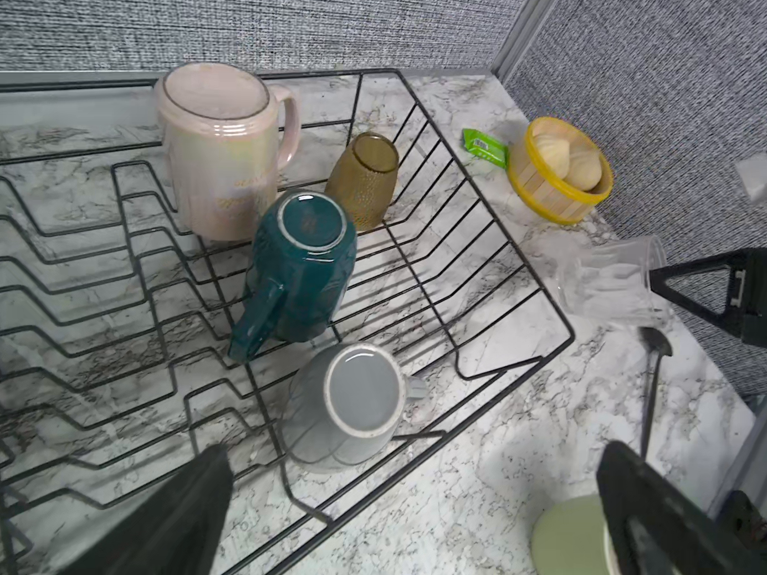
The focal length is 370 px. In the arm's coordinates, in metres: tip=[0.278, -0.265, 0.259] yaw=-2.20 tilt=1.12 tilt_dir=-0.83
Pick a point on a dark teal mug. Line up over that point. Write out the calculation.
Dark teal mug: at (298, 275)
Going straight down, the gripper lands at: (283, 506)
Error right in the image ≈ -0.027 m (measured in the arm's xy plane; from this camera angle, the point appears right of the landing spot)
Error up in the image ≈ 0.117 m
Image right, in the arm's axes = (cos(yaw), sin(yaw)) = (cos(-2.20), sin(-2.20)) = (-0.589, -0.808)
Image up, in the arm's axes = (-sin(yaw), cos(yaw)) = (0.808, -0.589)
Move = error right · image right + error up · image up = -0.027 · (-0.589, -0.808) + 0.117 · (0.808, -0.589) = (0.110, -0.047) m
Goal = tip + move = (0.278, -0.265) + (0.110, -0.047) = (0.388, -0.312) m
Distance to move = √(0.110² + (-0.047)²) = 0.120 m
Lined up already (within 0.02 m)? 0.120 ≥ 0.02, so no
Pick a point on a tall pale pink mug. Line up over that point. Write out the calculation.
Tall pale pink mug: at (228, 150)
Going straight down, the gripper lands at: (283, 506)
Error right in the image ≈ -0.093 m
Error up in the image ≈ 0.197 m
Image right, in the arm's axes = (cos(yaw), sin(yaw)) = (cos(-2.20), sin(-2.20)) = (-0.589, -0.808)
Image up, in the arm's axes = (-sin(yaw), cos(yaw)) = (0.808, -0.589)
Move = error right · image right + error up · image up = -0.093 · (-0.589, -0.808) + 0.197 · (0.808, -0.589) = (0.214, -0.041) m
Goal = tip + move = (0.278, -0.265) + (0.214, -0.041) = (0.492, -0.306) m
Distance to move = √(0.214² + (-0.041)²) = 0.218 m
Lined up already (within 0.02 m)? 0.218 ≥ 0.02, so no
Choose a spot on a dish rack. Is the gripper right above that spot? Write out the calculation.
Dish rack: at (54, 376)
Going straight down, the gripper lands at: (283, 506)
Error right in the image ≈ -0.174 m
Error up in the image ≈ 0.071 m
Image right, in the arm's axes = (cos(yaw), sin(yaw)) = (cos(-2.20), sin(-2.20)) = (-0.589, -0.808)
Image up, in the arm's axes = (-sin(yaw), cos(yaw)) = (0.808, -0.589)
Move = error right · image right + error up · image up = -0.174 · (-0.589, -0.808) + 0.071 · (0.808, -0.589) = (0.160, 0.099) m
Goal = tip + move = (0.278, -0.265) + (0.160, 0.099) = (0.438, -0.166) m
Distance to move = √(0.160² + 0.099²) = 0.188 m
Lined up (within 0.02 m)? 0.188 ≥ 0.02, so no
